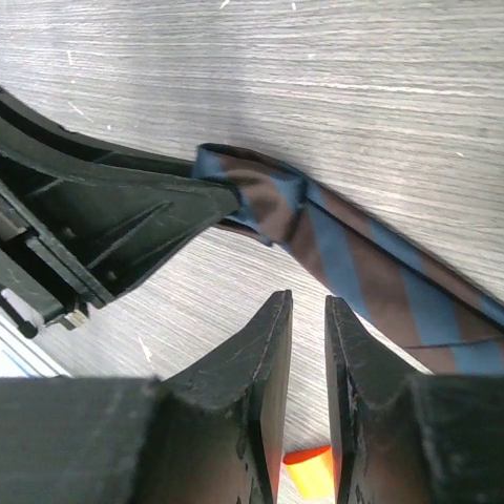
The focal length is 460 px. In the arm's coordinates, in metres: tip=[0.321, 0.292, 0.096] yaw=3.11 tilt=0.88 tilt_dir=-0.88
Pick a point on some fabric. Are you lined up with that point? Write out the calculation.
Fabric: pixel (452, 326)
Going straight down, the gripper lands at: (415, 254)
Gap right in the picture ≈ 0.023 m
Gap up in the picture ≈ -0.027 m
Picture right, in the arm's axes = (cos(yaw), sin(yaw)) = (cos(3.11), sin(3.11)) = (-1.000, 0.032)
Picture up, in the arm's axes = (-sin(yaw), cos(yaw)) = (-0.032, -1.000)
Move = gap right × picture right + gap up × picture up = 0.023 × (-1.000, 0.032) + (-0.027) × (-0.032, -1.000) = (-0.022, 0.028) m
Target = tip + move = (0.321, 0.292) + (-0.022, 0.028) = (0.299, 0.320) m
Distance to move = √((-0.022)² + 0.028²) = 0.036 m
Lined up (within 0.02 m)? 0.036 ≥ 0.02, so no
